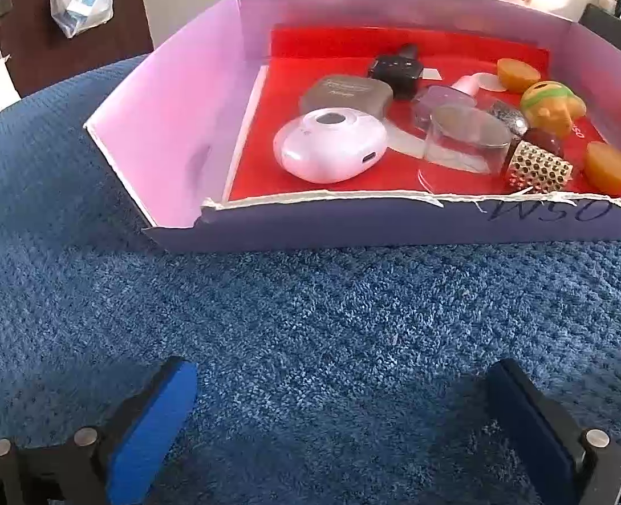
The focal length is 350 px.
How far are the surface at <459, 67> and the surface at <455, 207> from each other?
approximately 21.3 cm

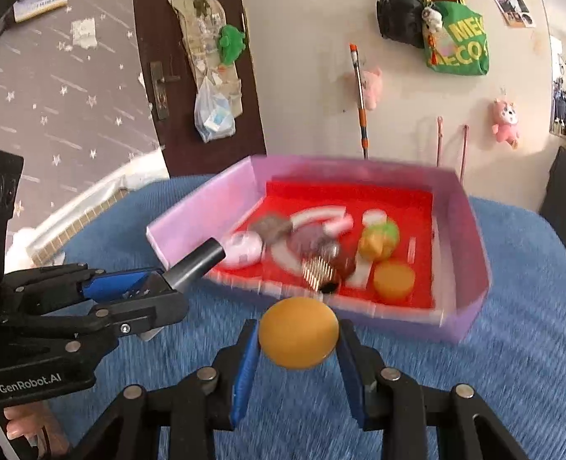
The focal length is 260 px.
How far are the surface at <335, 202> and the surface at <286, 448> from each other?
approximately 30.9 cm

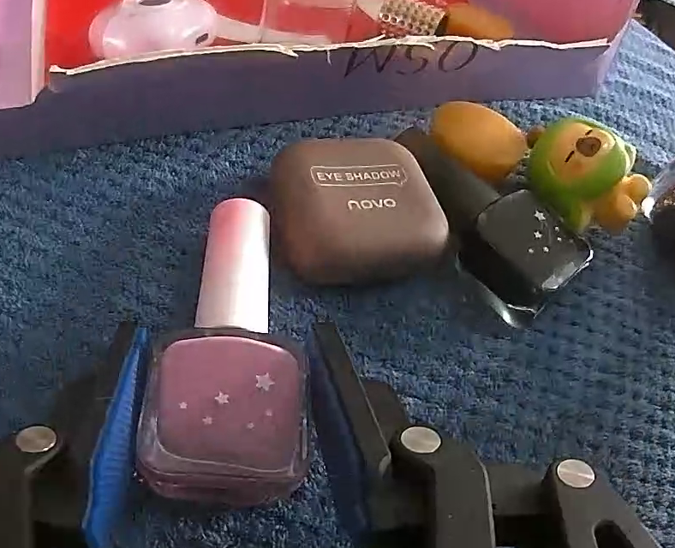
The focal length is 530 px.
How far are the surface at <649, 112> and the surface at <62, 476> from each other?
approximately 33.5 cm

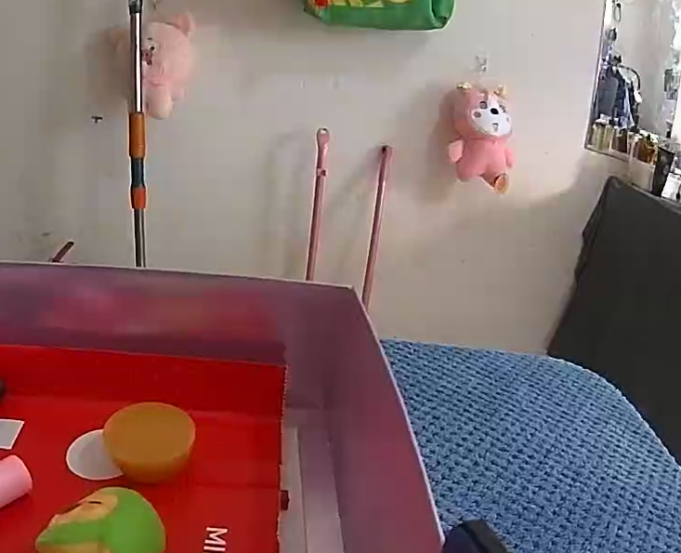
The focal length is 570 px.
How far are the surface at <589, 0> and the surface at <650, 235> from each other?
approximately 60.0 cm

